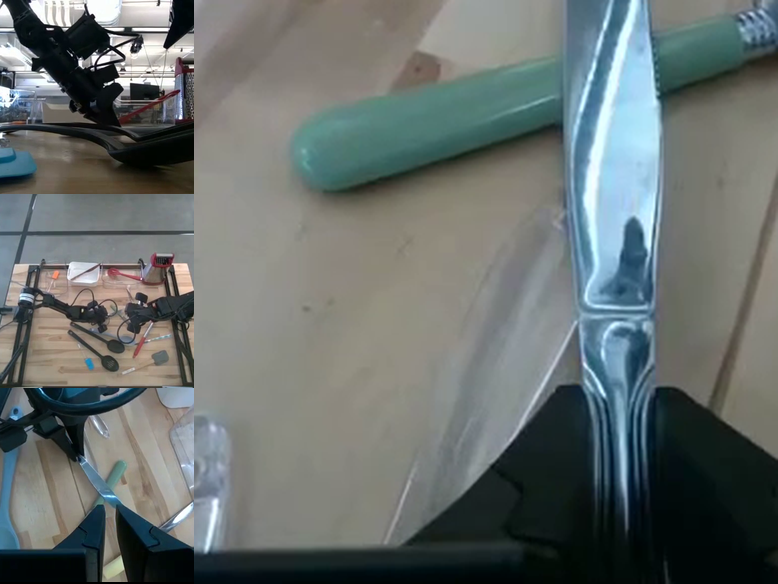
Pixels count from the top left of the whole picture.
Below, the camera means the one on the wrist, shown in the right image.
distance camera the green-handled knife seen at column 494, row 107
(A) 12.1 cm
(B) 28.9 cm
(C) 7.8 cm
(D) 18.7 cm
A
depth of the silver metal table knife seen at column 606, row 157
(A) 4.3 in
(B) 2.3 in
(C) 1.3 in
A
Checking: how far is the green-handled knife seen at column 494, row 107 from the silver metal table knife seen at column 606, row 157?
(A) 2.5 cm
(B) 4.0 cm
A
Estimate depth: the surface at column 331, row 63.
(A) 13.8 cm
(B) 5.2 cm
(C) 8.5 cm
A
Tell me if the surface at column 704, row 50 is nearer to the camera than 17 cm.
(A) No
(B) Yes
B
